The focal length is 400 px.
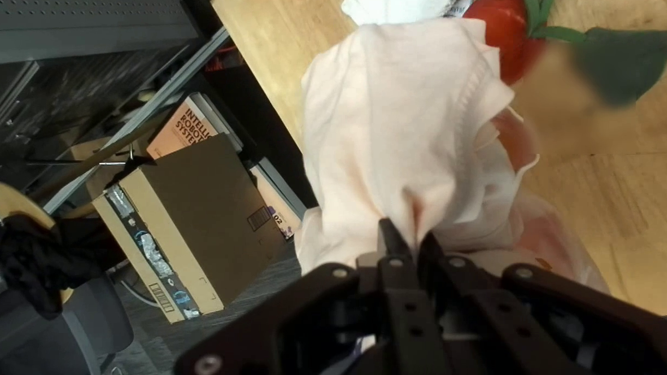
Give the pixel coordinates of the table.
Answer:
(619, 210)

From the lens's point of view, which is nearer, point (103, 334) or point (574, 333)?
point (574, 333)

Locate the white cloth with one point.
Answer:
(397,5)

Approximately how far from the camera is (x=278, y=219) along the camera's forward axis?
40.33 inches

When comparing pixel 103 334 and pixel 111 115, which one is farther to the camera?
pixel 111 115

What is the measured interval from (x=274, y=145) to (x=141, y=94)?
2.803 feet

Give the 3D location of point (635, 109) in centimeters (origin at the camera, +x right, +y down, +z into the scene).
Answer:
(26.8, -6.9, 35.8)

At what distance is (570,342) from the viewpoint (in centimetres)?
10.8

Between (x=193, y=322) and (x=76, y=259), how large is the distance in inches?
50.53

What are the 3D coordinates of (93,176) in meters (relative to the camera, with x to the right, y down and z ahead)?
(-1.093, -0.050, 1.817)

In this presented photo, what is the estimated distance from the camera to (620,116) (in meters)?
0.365

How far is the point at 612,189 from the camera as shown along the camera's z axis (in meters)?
0.387

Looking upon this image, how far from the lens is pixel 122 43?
1.117 meters

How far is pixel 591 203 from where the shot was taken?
1.311 ft

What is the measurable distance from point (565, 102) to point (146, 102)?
5.294 ft

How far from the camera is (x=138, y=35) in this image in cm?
116.5

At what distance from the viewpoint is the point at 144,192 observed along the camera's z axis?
2.584 feet

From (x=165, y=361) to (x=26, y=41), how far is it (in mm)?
2174

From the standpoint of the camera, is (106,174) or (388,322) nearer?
(388,322)

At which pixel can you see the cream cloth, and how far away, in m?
(400, 129), 0.153 m
